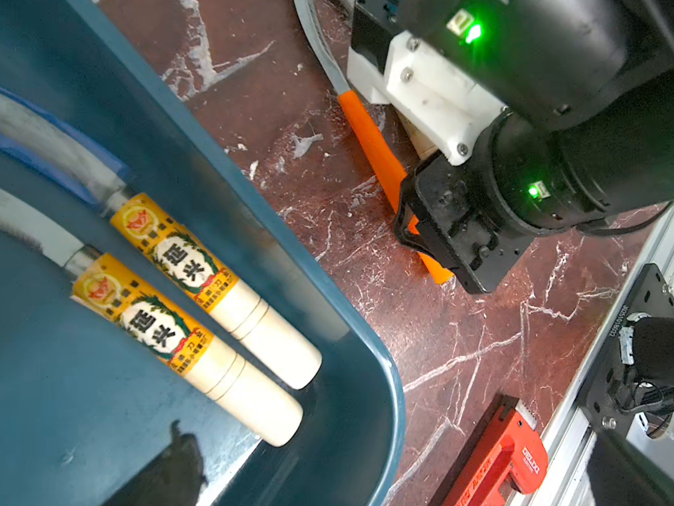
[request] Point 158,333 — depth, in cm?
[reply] 20.4 centimetres
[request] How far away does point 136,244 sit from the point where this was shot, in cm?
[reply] 21.0 centimetres
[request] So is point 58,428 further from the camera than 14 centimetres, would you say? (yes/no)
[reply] yes
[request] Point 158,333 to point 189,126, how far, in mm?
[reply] 93 millimetres
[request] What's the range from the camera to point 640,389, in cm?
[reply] 36.8 centimetres
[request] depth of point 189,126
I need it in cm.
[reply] 17.1 centimetres
